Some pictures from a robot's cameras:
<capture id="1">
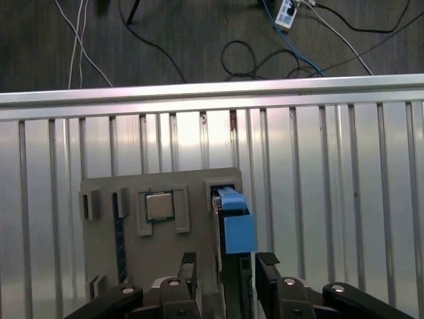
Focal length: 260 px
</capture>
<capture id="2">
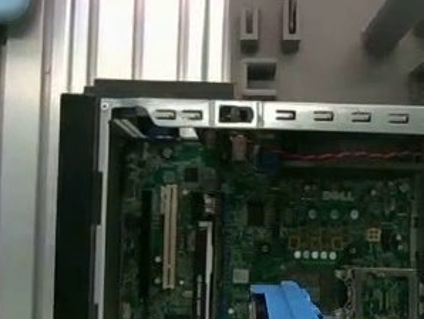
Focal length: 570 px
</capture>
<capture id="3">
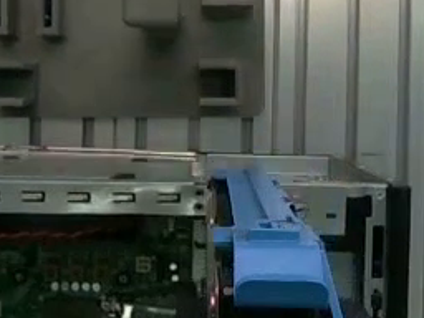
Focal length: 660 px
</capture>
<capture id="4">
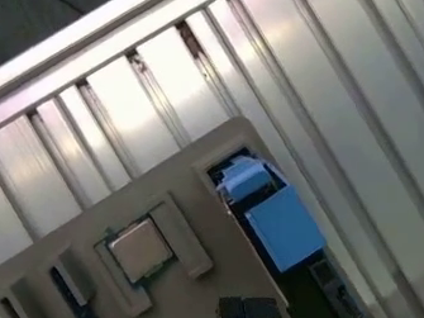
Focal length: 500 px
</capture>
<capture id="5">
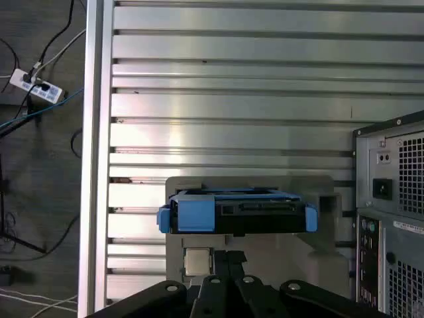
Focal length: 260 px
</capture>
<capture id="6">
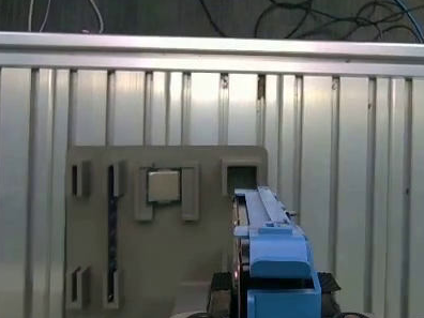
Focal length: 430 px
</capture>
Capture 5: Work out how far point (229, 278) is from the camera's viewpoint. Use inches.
Approx. 4.5 inches.

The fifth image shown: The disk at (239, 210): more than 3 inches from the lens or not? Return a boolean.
True

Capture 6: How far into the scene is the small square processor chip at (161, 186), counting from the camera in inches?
Approx. 17.3 inches.

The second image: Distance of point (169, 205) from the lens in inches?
Approx. 18.4 inches.

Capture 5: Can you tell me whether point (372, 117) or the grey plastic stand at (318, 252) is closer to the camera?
The grey plastic stand at (318, 252).

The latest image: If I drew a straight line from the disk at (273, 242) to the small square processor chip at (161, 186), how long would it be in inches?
Approx. 12.3 inches.

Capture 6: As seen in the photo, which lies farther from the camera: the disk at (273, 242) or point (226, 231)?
Point (226, 231).

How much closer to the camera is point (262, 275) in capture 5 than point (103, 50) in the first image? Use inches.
33.5 inches.

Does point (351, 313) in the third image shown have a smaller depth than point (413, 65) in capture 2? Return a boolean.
True

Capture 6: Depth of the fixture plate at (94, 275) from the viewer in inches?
Approx. 17.9 inches.

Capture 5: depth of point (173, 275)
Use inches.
Approx. 13.1 inches.

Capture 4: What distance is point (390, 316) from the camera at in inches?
Approx. 13.9 inches.

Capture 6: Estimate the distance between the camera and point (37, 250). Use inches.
Approx. 18.3 inches.

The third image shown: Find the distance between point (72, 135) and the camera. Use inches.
Approx. 19.6 inches.

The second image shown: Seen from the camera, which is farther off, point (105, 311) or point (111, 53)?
Point (111, 53).

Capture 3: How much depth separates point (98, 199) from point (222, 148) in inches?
Approx. 6.9 inches.

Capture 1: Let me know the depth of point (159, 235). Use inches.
Approx. 13.2 inches.

